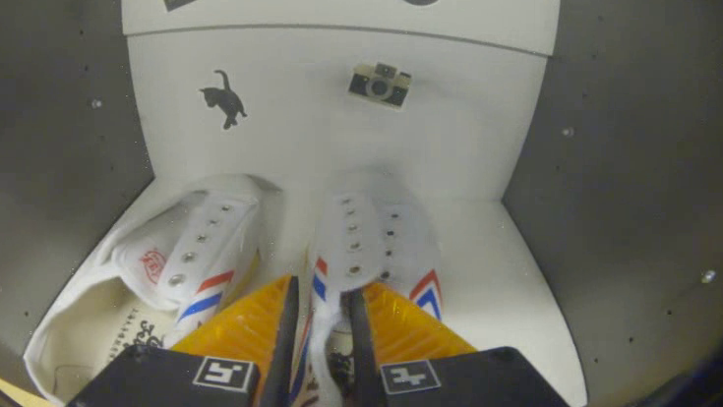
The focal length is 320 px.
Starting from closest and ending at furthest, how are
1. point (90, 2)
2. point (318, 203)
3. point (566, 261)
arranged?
point (90, 2) < point (566, 261) < point (318, 203)

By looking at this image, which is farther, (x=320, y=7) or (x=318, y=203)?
(x=318, y=203)

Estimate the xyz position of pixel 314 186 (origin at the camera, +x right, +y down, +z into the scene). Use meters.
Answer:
(-0.040, -0.016, 0.267)

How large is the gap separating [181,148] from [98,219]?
0.333ft

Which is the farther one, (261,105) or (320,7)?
(261,105)

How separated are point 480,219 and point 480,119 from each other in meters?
0.103

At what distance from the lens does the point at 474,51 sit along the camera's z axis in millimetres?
195

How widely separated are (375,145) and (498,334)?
187mm

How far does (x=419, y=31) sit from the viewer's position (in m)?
0.184

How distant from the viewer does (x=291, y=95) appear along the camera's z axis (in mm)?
211

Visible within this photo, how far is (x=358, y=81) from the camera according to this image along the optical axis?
8.15 inches

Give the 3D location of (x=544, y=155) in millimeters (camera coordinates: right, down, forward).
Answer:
(154, -38, 229)

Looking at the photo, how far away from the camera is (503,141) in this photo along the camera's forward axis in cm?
25.2

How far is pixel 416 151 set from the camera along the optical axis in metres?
0.251

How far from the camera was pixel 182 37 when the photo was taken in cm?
17.0

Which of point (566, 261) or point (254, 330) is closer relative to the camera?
point (254, 330)

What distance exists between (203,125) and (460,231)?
235mm

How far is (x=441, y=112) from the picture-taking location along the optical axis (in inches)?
8.98

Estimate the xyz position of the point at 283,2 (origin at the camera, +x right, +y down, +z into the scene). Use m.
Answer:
(-0.048, -0.150, 0.163)

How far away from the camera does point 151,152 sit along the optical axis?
232mm

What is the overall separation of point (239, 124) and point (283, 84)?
5.2 cm

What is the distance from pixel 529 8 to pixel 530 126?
116mm

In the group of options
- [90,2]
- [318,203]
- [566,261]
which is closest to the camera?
[90,2]
